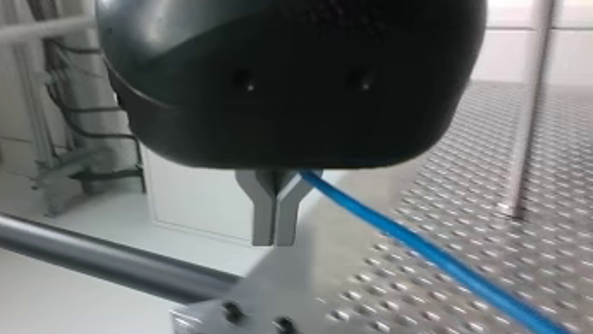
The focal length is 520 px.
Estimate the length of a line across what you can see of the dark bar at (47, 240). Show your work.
Actual span ≈ 2.6 cm
Opposite edges: (42, 259), (51, 228)
Apparent span = √((51 - 42)² + (259 - 228)²) = 32 px
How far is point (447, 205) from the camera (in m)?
0.386
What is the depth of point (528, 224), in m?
0.355
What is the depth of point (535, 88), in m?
0.333
